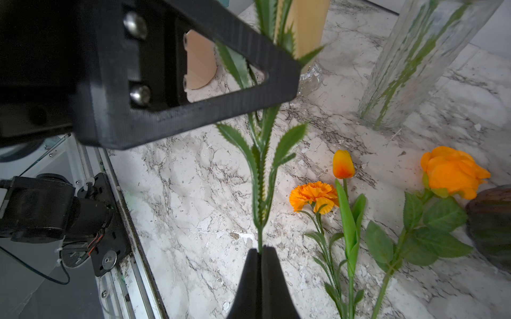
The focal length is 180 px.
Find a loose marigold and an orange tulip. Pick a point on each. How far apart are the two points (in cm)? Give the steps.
Loose marigold: pixel (313, 194), depth ≈ 26.2 cm
Orange tulip: pixel (343, 164), depth ≈ 27.2 cm
Offset across the image ≈ 6.4 cm
Depth offset = 27.2 - 26.2 = 1.0 cm
Total distance = sqrt(offset across the image^2 + depth offset^2) = sqrt(6.4^2 + 1.0^2) = 6.5 cm
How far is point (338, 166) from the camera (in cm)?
27.6
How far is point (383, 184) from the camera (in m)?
0.284
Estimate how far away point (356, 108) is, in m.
0.339
